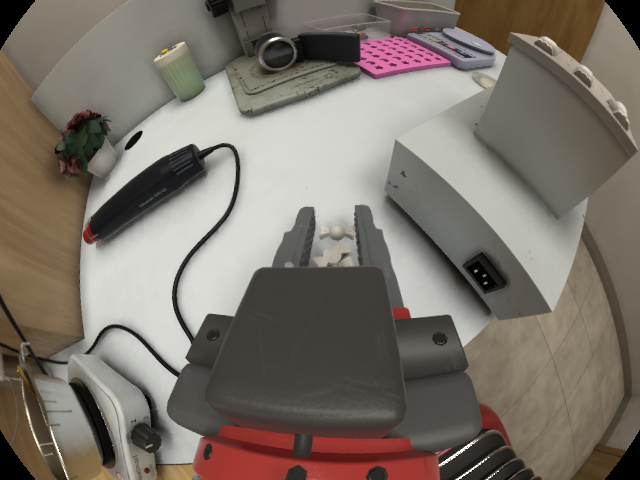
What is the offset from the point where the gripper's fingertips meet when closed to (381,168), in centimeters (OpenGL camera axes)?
(5.2, 5.5, -5.0)

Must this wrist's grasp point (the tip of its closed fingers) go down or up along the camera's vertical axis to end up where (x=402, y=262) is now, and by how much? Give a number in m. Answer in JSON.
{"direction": "down", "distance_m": 0.037}

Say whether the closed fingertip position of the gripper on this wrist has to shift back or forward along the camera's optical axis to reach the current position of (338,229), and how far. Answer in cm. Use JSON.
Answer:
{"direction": "forward", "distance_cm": 2.1}

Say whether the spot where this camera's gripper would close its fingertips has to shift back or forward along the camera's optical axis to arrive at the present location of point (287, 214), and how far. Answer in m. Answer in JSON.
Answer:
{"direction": "forward", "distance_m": 0.042}

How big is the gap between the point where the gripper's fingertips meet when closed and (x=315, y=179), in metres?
0.070

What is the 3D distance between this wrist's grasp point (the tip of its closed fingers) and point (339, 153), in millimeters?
99

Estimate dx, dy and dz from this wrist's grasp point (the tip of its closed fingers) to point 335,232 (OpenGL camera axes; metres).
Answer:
(0.002, -0.012, -0.021)

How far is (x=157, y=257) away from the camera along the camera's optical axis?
21.1 centimetres

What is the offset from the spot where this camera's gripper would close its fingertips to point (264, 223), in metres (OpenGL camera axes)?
(-0.064, -0.003, -0.041)

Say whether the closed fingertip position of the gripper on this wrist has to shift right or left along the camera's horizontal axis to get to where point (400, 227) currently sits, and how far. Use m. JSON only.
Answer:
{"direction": "right", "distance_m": 0.061}

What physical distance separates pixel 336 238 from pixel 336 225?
11 millimetres

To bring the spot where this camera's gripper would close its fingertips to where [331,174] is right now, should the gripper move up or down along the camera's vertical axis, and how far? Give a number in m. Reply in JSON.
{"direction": "up", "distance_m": 0.048}

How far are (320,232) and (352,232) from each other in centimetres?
2.7

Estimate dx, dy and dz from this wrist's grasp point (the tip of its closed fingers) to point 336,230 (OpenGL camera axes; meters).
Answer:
(0.003, -0.010, -0.021)

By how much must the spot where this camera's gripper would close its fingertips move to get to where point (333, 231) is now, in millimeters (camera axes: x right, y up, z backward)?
(0, -11, -21)

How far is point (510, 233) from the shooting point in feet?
0.333

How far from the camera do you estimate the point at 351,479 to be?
20 millimetres

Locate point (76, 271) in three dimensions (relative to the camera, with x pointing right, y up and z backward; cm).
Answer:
(-41.8, -5.4, -21.7)

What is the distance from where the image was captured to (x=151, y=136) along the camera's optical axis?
314 mm
